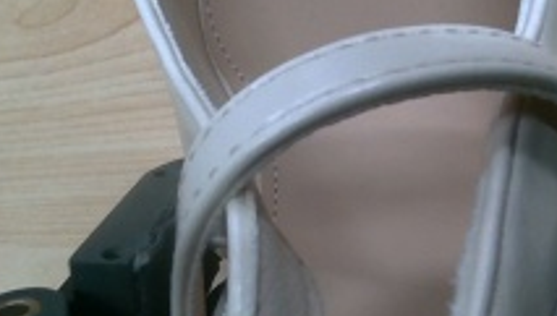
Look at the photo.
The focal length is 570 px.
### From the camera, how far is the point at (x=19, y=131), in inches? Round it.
about 6 inches

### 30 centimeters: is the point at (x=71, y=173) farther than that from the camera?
no

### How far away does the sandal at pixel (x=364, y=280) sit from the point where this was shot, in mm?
about 98 millimeters

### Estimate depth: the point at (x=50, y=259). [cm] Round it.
about 15 centimeters

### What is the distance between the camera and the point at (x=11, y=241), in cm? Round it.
about 15 centimeters

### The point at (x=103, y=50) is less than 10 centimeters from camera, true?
no

